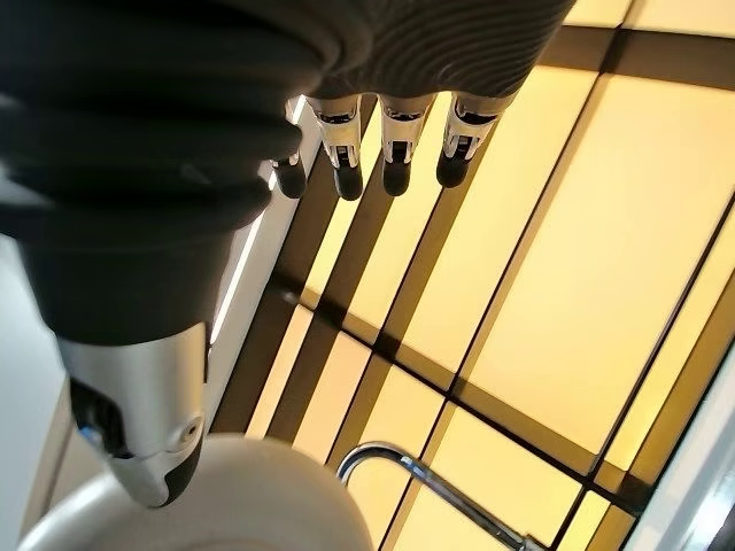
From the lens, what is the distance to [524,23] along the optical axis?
0.067 m

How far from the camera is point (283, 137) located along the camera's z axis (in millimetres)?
63

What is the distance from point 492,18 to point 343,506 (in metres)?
0.176

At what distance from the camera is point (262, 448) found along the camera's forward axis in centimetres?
14.9

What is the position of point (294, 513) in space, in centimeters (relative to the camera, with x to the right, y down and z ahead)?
(-2.2, 8.9, 14.5)

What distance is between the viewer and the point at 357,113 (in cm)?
14.0

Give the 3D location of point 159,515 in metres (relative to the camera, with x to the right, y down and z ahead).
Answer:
(-0.066, 0.077, 0.124)

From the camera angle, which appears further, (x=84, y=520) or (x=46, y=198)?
(x=84, y=520)

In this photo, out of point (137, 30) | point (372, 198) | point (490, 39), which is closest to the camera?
point (137, 30)

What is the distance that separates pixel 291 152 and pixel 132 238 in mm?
32

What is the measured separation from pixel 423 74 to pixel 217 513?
15.3 centimetres

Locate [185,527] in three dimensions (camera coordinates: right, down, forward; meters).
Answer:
(-0.058, 0.082, 0.126)

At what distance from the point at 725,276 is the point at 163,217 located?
30.09 inches

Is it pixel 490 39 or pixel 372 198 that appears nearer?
pixel 490 39

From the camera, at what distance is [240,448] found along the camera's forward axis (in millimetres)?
146

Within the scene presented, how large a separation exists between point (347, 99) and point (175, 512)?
151mm

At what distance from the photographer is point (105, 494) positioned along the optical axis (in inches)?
4.82

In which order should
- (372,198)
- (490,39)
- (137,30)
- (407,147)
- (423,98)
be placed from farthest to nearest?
(372,198) > (407,147) > (423,98) > (490,39) > (137,30)

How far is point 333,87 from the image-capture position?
86mm

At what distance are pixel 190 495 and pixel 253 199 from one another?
0.118 m

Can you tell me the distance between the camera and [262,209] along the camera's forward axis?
0.226 ft

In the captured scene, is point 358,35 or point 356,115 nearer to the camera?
point 358,35

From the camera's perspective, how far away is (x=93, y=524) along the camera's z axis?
0.121 m
